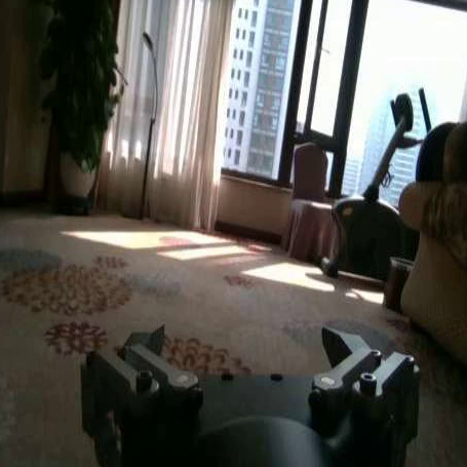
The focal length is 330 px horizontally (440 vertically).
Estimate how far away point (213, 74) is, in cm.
354.8
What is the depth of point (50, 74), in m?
2.884
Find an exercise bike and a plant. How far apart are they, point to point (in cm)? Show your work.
Exercise bike: at (374, 232), depth ≈ 288.8 cm
Plant: at (77, 57), depth ≈ 282.9 cm
Gap in the image plane ≈ 279.0 cm
Depth gap = 288.8 - 282.9 = 5.9 cm
Straight-line distance = √(gap in the image plane² + depth gap²) = √(279.0² + 5.9²) = 279.1 cm
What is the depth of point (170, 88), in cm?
356.8
